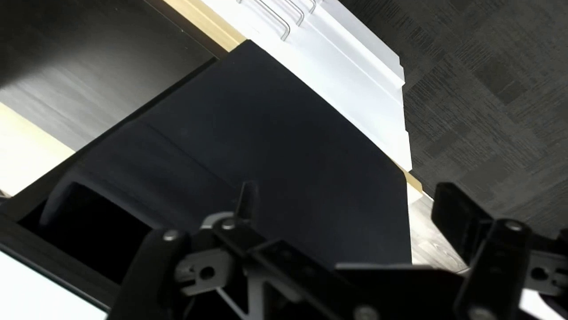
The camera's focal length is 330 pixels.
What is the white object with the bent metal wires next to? A large black object
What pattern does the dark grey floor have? A woven-looking pattern of patches and fine lines
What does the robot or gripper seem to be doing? Reaching toward a dark, flat-surfaced object
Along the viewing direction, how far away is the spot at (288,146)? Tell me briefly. I'd say 13.6 inches.
